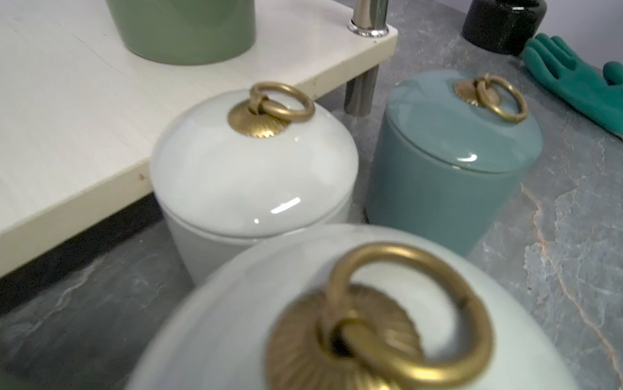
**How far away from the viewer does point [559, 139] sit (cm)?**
About 27.4 centimeters.

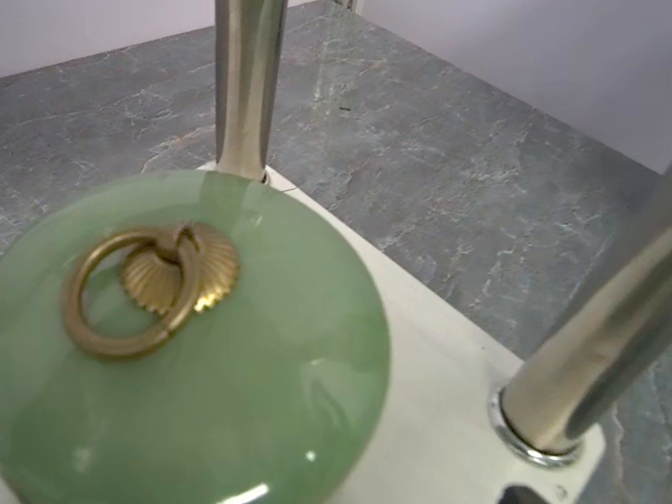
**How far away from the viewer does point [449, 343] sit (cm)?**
About 21.6 centimeters.

